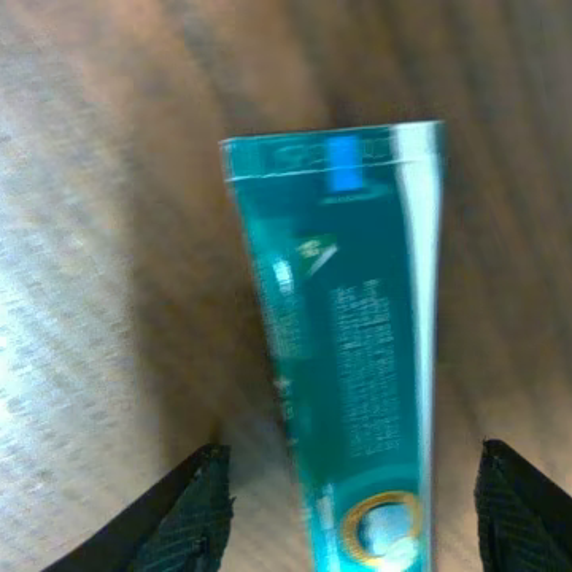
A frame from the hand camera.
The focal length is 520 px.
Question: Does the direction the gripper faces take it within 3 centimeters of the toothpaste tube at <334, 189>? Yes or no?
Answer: no

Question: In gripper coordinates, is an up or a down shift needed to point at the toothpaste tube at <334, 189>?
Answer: up

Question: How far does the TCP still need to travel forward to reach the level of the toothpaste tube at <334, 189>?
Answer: 0.8 centimeters

